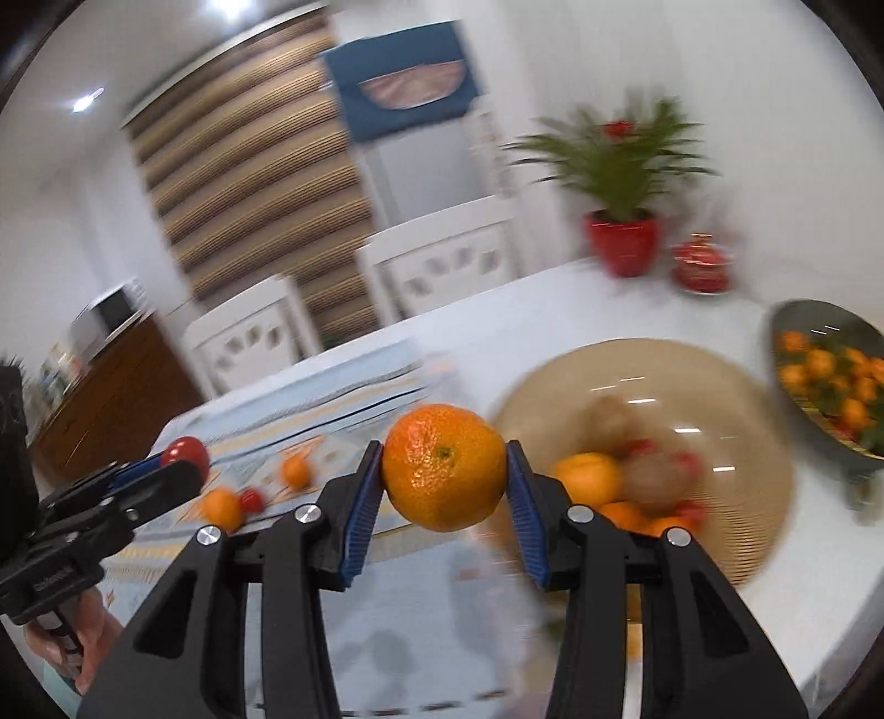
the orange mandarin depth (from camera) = 4.0 inches
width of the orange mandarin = 1.6 inches
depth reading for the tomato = 4.9 inches
